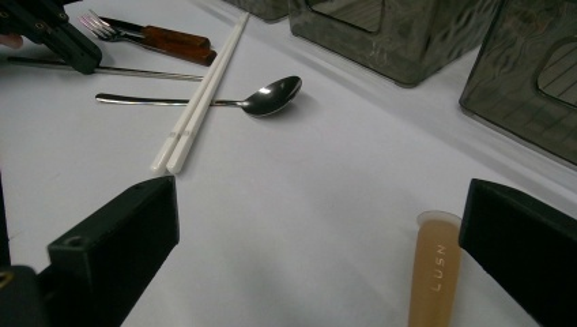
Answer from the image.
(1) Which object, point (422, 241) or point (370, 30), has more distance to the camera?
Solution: point (370, 30)
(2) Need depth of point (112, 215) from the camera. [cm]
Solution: 6.4cm
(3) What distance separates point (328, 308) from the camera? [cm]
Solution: 12.6cm
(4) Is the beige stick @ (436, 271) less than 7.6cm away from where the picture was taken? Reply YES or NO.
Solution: NO
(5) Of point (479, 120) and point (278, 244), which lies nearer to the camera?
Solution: point (278, 244)
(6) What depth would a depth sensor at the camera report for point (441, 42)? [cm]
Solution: 20.9cm
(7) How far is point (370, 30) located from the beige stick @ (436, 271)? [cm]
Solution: 17.5cm
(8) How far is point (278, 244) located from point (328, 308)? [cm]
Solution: 3.8cm
